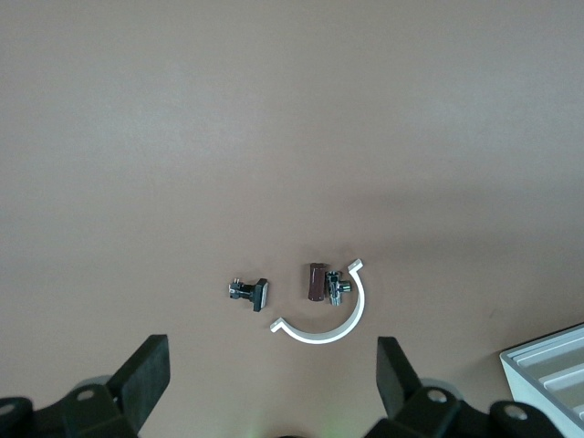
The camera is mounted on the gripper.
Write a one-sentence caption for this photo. A robot gripper hovers over a few small parts scattered on a plain surface.
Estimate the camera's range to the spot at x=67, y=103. Approximately 0.565 m.
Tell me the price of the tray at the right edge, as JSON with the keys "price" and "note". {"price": null, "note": "The photo can't show what it cost."}
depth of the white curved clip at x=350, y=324 Looks like 0.622 m.
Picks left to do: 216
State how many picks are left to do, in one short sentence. There are 216 picks left to do.
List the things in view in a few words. Small dark parts, a curved strip, a tray, gripper fingers
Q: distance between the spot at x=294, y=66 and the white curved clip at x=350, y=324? They're about 0.443 m apart.
